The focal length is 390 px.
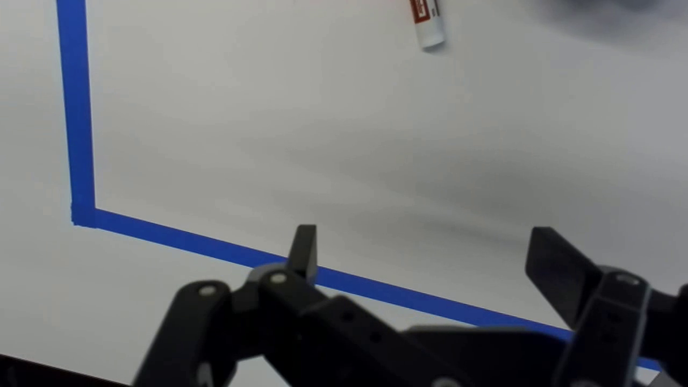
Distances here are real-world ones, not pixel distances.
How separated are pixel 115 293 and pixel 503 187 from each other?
0.43 meters

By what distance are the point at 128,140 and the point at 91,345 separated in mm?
294

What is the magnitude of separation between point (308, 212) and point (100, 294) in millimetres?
272

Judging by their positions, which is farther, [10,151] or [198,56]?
[10,151]

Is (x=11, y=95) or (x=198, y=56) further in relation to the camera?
(x=11, y=95)

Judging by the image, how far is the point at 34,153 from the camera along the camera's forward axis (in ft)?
1.23

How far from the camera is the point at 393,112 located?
1.062 feet

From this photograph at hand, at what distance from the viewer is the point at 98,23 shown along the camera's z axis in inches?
12.40

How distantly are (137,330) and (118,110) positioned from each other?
26.9 centimetres

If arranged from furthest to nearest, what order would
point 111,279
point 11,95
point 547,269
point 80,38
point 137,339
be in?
point 137,339 → point 111,279 → point 11,95 → point 80,38 → point 547,269

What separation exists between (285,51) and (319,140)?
76 millimetres

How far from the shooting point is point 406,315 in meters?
0.42

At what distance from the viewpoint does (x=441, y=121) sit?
1.060 feet

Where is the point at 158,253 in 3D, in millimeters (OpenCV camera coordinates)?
(-197, 61, 414)

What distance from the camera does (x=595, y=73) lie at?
0.971 feet

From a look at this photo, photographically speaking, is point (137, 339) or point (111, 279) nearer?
point (111, 279)

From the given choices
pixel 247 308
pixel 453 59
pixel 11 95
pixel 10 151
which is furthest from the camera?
pixel 10 151

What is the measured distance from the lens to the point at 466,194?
0.35 meters

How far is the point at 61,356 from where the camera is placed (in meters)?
0.50

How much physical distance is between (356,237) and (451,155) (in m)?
0.12

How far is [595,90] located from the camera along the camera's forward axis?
0.989 feet

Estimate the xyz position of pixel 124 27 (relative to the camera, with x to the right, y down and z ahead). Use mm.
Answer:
(-176, -134, 314)

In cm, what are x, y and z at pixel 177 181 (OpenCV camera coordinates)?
(-16.0, -1.3, 37.2)
